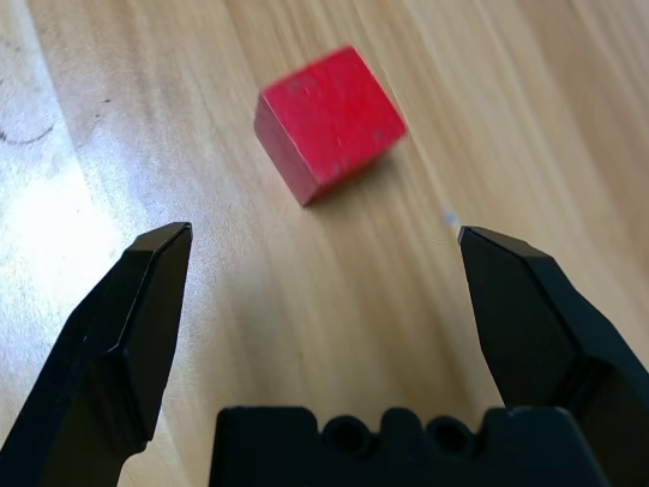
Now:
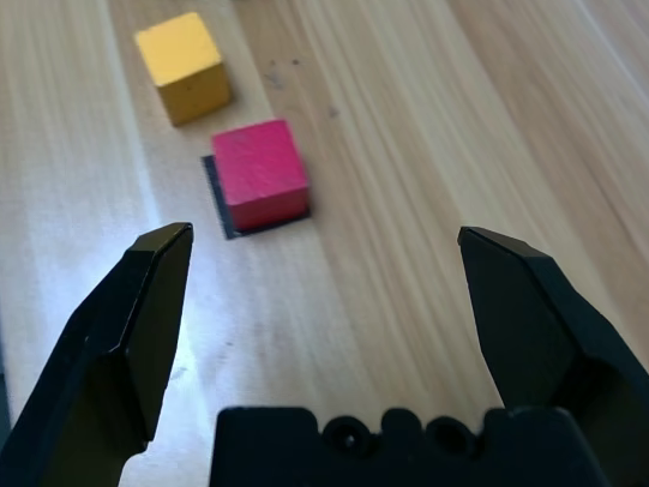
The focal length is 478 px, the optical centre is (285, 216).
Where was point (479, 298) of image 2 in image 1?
on the gripper
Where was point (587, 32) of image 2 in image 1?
out of view
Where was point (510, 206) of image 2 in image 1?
out of view
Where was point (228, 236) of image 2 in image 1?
out of view
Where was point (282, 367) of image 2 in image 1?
[168, 127]
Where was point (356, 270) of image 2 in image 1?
[256, 21]
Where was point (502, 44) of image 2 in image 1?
out of view
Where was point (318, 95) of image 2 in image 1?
out of view
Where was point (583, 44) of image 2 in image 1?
out of view
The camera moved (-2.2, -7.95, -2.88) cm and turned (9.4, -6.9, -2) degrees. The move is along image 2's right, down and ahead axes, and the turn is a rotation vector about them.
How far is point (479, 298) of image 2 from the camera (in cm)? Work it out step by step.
Match in image 1: it moves with the camera, so can't triangulate
Estimated depth ≈ 11.8 cm
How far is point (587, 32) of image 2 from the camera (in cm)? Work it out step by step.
Match in image 1: out of view, so can't triangulate
Estimated depth ≈ 31.0 cm
